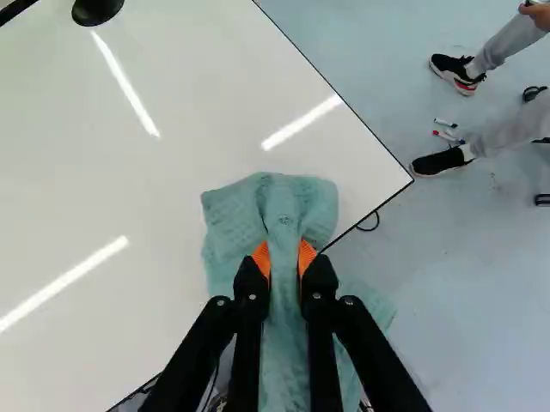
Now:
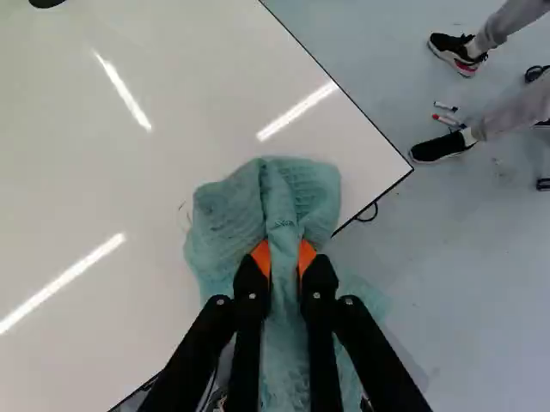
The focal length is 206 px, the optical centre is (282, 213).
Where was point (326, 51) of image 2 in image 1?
[332, 69]
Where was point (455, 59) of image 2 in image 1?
[455, 79]
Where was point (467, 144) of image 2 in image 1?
[466, 159]
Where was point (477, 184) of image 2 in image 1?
[476, 197]
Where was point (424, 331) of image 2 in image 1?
[423, 342]
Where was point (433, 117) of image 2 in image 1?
[433, 132]
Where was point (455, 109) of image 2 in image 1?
[454, 126]
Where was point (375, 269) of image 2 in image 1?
[376, 277]
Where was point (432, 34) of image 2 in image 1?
[433, 55]
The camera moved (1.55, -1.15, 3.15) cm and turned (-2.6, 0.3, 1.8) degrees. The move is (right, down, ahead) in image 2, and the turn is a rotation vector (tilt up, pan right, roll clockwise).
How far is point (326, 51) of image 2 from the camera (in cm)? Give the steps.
Same point in image 1: (332, 69)
Lens distortion: small
With the camera's turn undone = (332, 69) rotated by (2.6, -0.3, -1.8) degrees = (328, 53)
Shift in x = 328 - 326 = 2 px, too small to triangulate
Depth ≈ 112.5 cm
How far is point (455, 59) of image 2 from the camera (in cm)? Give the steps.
Same point in image 1: (455, 79)
Lens distortion: too large to triangulate
Depth ≈ 106.7 cm
